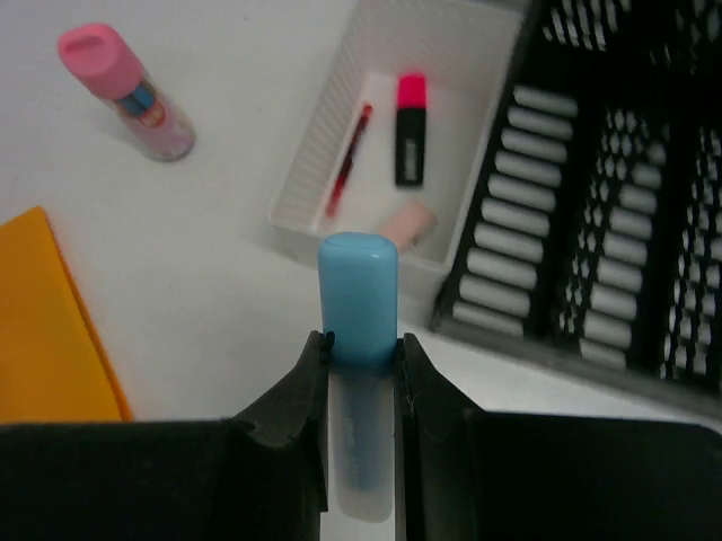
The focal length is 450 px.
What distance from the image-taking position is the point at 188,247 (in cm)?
38.5

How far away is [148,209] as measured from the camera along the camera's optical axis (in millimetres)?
396

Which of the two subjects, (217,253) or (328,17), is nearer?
(217,253)

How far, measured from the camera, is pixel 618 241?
368mm

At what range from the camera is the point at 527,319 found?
35.4cm

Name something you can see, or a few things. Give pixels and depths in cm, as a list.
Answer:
- red pen (348,158): 39.2 cm
- blue-capped highlighter (358,295): 12.1 cm
- pink highlighter (412,113): 38.3 cm
- box (322,163): 36.1 cm

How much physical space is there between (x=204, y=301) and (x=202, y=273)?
2.5 cm

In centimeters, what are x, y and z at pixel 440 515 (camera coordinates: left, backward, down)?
(-1.0, -6.2, 3.4)

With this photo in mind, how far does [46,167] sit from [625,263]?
524 mm

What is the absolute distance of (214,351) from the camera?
362 mm

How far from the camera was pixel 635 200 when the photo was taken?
14.83 inches

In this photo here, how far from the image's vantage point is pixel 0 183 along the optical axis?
1.348 feet

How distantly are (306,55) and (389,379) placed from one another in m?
0.39

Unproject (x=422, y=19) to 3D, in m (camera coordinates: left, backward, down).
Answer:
(-0.043, -0.338, -0.195)

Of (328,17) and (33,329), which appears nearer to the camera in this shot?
(33,329)

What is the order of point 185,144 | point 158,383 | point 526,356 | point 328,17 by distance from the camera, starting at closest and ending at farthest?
point 526,356 → point 158,383 → point 185,144 → point 328,17

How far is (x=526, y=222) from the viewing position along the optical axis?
37.5 cm

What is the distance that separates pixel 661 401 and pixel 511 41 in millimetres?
287
